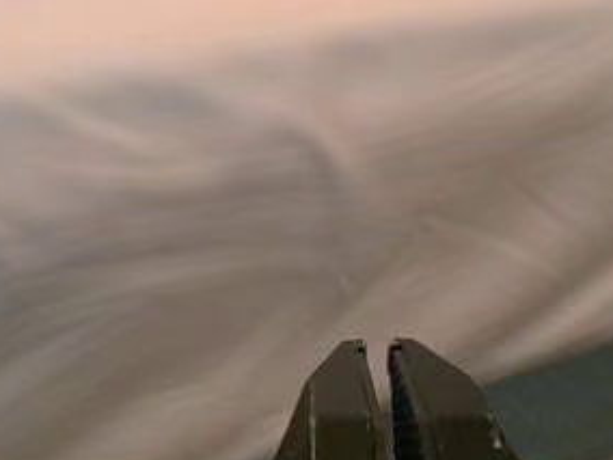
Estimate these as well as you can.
The actual distance between pixel (31, 163) and pixel (577, 109) is close to 212 mm.
From the lens, pixel (359, 411) is about 87 mm away.
Of pixel (31, 163) and pixel (607, 221), nearest the camera position is pixel (31, 163).
Pixel (266, 255) lies at roughly 307 mm from the camera.
Pixel (240, 18) and pixel (396, 266) sit about 115 mm from each other.
